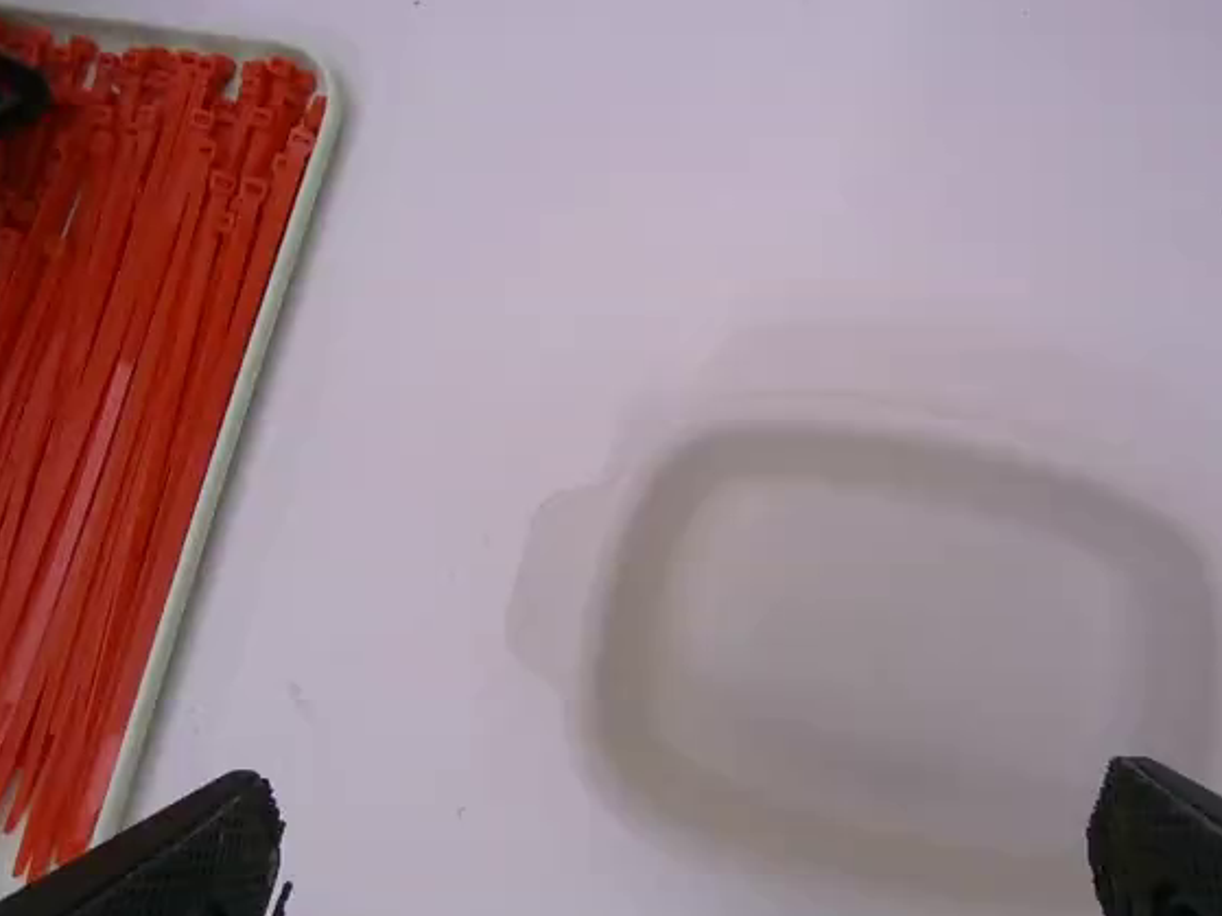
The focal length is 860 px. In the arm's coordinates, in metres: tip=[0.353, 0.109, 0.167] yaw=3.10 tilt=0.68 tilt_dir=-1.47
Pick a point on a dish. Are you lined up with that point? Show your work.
Dish: pixel (899, 624)
Going straight down, the gripper lands at: (759, 728)
Gap right in the picture: about 0.049 m
Gap up in the picture: about 0.034 m
Picture right, in the arm's axes = (cos(yaw), sin(yaw)) = (cos(3.10), sin(3.10)) = (-0.999, 0.042)
Picture up, in the arm's axes = (-sin(yaw), cos(yaw)) = (-0.042, -0.999)
Move = gap right * picture right + gap up * picture up = 0.049 * (-0.999, 0.042) + 0.034 * (-0.042, -0.999) = (-0.050, -0.032) m
Target = tip + move = (0.353, 0.109) + (-0.050, -0.032) = (0.303, 0.077) m
Length of the move = sqrt((-0.050)^2 + (-0.032)^2) = 0.059 m
Lined up (within 0.02 m)? 0.059 >= 0.02, so no
